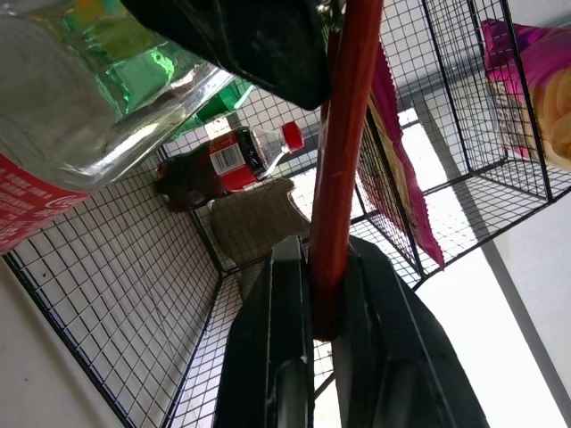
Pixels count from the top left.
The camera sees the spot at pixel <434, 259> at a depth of 0.240 m.
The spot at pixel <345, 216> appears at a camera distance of 0.069 m.
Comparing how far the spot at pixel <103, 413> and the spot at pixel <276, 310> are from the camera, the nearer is the spot at pixel <276, 310>.
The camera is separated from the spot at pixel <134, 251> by 0.269 m.
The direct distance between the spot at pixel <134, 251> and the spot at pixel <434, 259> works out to 0.221 m.
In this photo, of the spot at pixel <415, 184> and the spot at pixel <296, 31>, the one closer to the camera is the spot at pixel <296, 31>.
